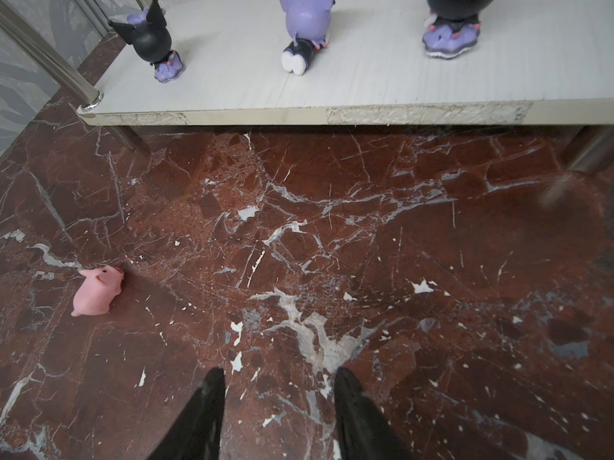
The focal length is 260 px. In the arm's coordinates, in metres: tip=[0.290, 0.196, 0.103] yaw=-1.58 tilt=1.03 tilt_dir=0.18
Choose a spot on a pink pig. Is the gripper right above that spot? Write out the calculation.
Pink pig: at (99, 288)
Going straight down, the gripper lands at: (320, 387)
Offset right in the image ≈ -0.190 m
Offset up in the image ≈ 0.072 m
Image right, in the arm's axes = (cos(yaw), sin(yaw)) = (cos(-1.58), sin(-1.58)) = (-0.009, -1.000)
Image up, in the arm's axes = (-sin(yaw), cos(yaw)) = (1.000, -0.009)
Move = offset right * image right + offset up * image up = -0.190 * (-0.009, -1.000) + 0.072 * (1.000, -0.009) = (0.074, 0.189) m
Target = tip + move = (0.290, 0.196) + (0.074, 0.189) = (0.364, 0.385) m
Length of the move = sqrt(0.074^2 + 0.189^2) = 0.203 m
Lined up (within 0.02 m)? 0.203 >= 0.02, so no
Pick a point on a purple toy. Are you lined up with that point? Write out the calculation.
Purple toy: at (307, 29)
Going straight down, the gripper lands at: (320, 387)
Offset right in the image ≈ 0.023 m, after correcting for the viewing angle (in raw pixels, the point is left of the landing spot)
Offset up in the image ≈ 0.221 m
Image right, in the arm's axes = (cos(yaw), sin(yaw)) = (cos(-1.58), sin(-1.58)) = (-0.009, -1.000)
Image up, in the arm's axes = (-sin(yaw), cos(yaw)) = (1.000, -0.009)
Move = offset right * image right + offset up * image up = 0.023 * (-0.009, -1.000) + 0.221 * (1.000, -0.009) = (0.221, -0.025) m
Target = tip + move = (0.290, 0.196) + (0.221, -0.025) = (0.511, 0.171) m
Length of the move = sqrt(0.221^2 + (-0.025)^2) = 0.222 m
Lined up (within 0.02 m)? 0.222 >= 0.02, so no
